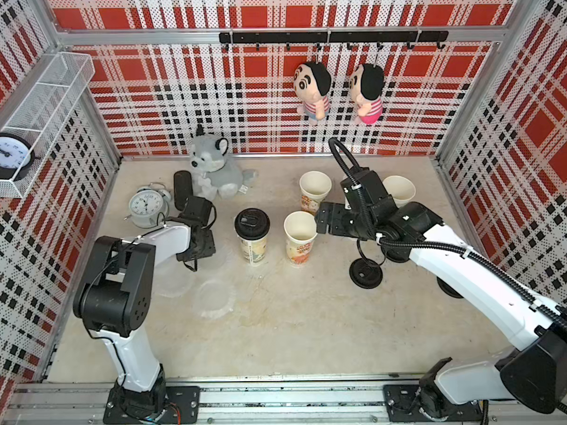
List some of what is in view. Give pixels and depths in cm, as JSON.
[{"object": "black glasses case", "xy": [182, 179], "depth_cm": 115.0}, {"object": "black hook rail", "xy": [410, 37], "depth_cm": 90.4}]
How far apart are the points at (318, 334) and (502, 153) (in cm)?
71.8
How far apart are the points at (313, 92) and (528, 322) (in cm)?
69.6
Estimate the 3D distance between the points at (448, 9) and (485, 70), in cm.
23.1
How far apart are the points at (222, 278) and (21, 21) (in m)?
0.80
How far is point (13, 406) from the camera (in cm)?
75.9
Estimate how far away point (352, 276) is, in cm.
94.4
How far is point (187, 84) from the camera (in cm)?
105.5
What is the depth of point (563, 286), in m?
0.78
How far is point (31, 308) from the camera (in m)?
0.83
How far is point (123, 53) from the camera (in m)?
0.97
